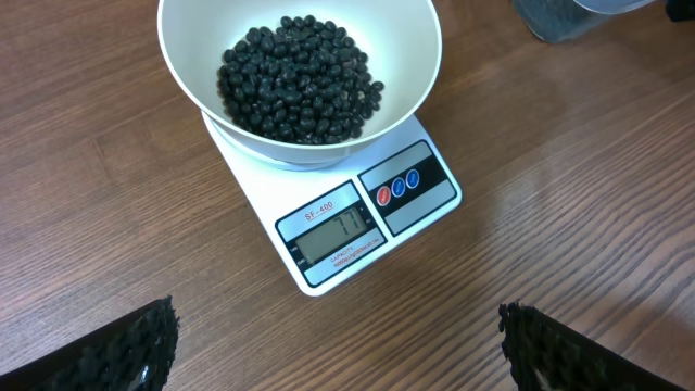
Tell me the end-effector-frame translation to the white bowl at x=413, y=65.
Right: 4.5 centimetres, then up: 4.6 centimetres, then forward: 18.7 centimetres.
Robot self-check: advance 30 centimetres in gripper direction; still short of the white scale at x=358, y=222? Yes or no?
No.
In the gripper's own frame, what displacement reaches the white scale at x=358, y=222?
Right: 0.8 centimetres, then down: 6.3 centimetres, then forward: 16.1 centimetres.
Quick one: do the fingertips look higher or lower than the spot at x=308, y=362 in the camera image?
Higher.
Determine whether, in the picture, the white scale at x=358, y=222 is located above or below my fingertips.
Above.
